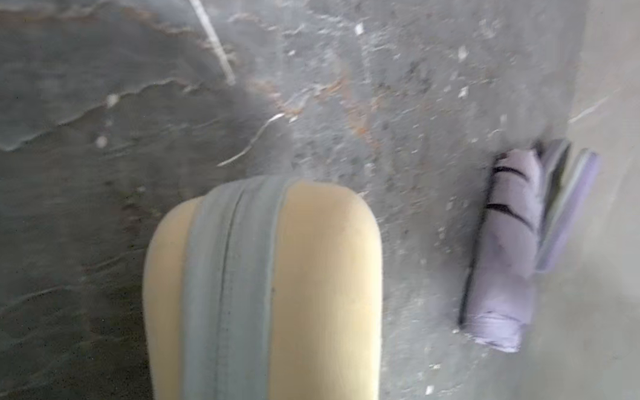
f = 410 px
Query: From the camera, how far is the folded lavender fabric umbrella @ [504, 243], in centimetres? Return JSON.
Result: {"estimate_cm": 35.5}
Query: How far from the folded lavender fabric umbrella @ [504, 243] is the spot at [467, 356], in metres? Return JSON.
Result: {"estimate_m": 0.110}
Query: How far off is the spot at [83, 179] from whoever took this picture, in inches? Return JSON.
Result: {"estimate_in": 3.5}
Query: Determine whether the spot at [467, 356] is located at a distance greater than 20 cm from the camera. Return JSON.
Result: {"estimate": true}
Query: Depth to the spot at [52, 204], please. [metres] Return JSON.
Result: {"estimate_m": 0.085}
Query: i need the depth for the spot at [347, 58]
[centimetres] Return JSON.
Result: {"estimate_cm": 17.5}
